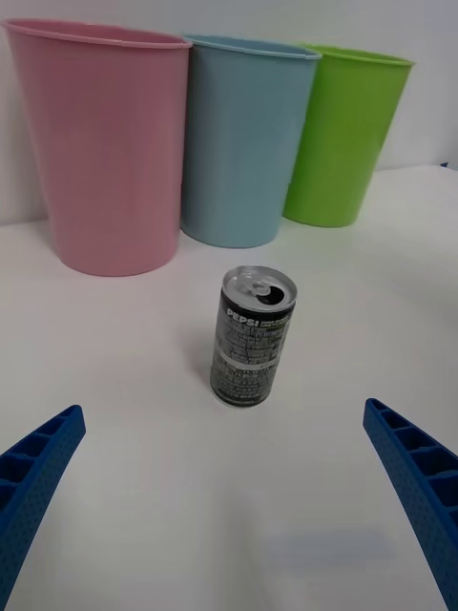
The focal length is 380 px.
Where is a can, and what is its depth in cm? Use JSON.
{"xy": [252, 337], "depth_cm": 25.2}
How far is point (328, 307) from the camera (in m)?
0.416
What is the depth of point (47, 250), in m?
0.448
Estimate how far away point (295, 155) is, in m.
0.464
